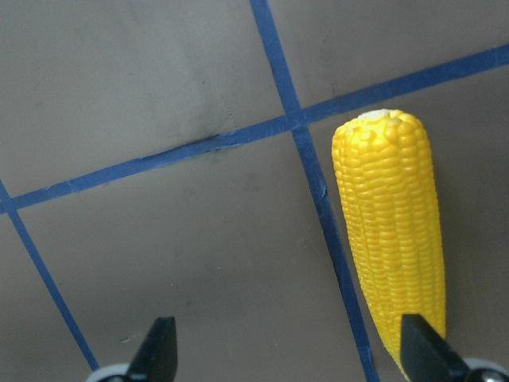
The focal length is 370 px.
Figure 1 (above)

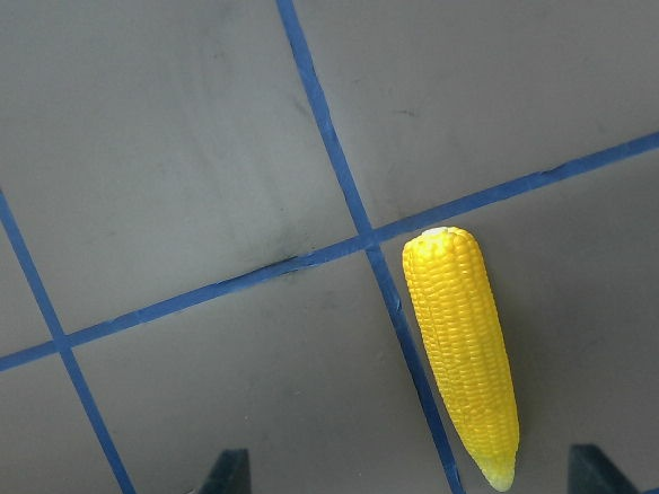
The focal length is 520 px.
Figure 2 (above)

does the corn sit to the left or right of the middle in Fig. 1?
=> right
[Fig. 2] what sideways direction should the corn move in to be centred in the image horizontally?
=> left
